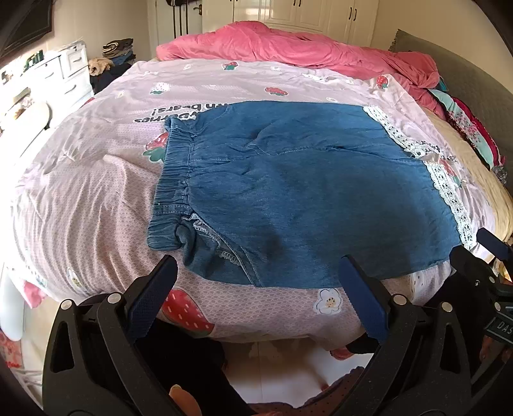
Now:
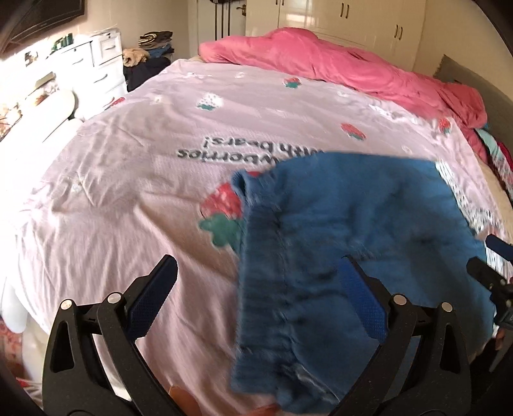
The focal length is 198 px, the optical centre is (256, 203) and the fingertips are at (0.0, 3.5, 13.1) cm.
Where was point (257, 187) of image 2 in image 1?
[179, 122]
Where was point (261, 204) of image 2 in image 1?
[179, 130]
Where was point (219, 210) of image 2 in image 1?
[159, 146]
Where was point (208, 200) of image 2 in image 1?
[152, 143]
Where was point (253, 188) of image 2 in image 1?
[175, 122]
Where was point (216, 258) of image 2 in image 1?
[151, 166]
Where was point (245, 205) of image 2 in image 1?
[169, 132]
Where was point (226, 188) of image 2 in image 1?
[165, 135]
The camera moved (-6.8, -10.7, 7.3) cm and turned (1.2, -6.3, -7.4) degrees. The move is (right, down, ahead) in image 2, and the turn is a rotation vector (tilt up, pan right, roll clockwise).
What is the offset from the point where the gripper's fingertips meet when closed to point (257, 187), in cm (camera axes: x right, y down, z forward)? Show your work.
In image 1: (179, 122)
Lens distortion: too large to triangulate
Estimated depth ≈ 19.8 cm
Right of the camera = (x - centre x) * depth / focal length = (257 - 256) * 19.8 / 198 = 0.1 cm
Down from the camera = (y - centre y) * depth / focal length = (187 - 203) * 19.8 / 198 = -1.6 cm
Offset = (right, down, depth) - fingertips = (0.1, -1.6, 19.8) - (0.0, 3.5, 13.1) = (0.1, -5.1, 6.7) cm
Between the fingers? no
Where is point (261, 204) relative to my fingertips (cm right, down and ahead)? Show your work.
In image 1: (179, 130)
Lens distortion: too large to triangulate
Estimated depth ≈ 18.8 cm
Right of the camera = (x - centre x) * depth / focal length = (261 - 256) * 18.8 / 198 = 0.5 cm
Down from the camera = (y - centre y) * depth / focal length = (204 - 203) * 18.8 / 198 = 0.1 cm
Offset = (right, down, depth) - fingertips = (0.5, 0.1, 18.8) - (0.0, 3.5, 13.1) = (0.5, -3.4, 5.7) cm
Between the fingers? no
